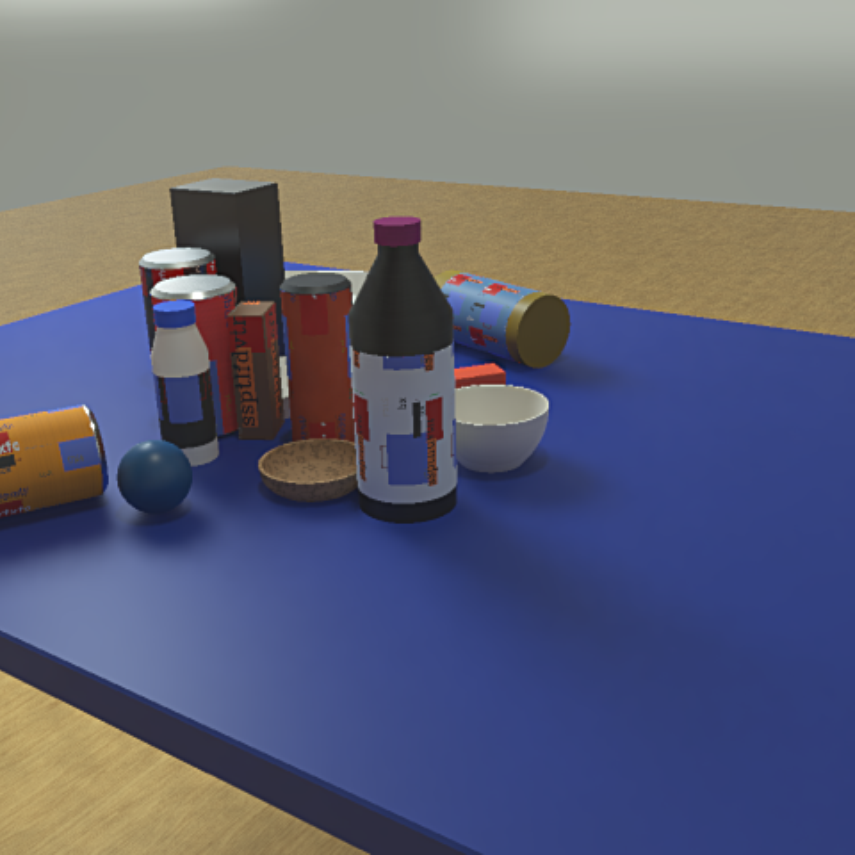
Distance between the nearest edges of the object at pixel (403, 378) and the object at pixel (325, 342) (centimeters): 6.2
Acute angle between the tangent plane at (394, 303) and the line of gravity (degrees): 29
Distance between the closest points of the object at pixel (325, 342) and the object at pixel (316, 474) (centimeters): 0.5
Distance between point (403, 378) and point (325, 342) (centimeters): 12.8
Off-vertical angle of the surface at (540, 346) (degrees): 0
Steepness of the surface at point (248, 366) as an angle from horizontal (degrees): 90
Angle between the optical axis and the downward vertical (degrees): 68
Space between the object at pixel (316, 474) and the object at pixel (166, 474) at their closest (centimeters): 4.7
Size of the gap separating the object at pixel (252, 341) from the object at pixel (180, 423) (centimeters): 2.3
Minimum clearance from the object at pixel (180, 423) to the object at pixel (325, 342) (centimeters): 5.8
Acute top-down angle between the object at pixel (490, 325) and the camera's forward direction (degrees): 38
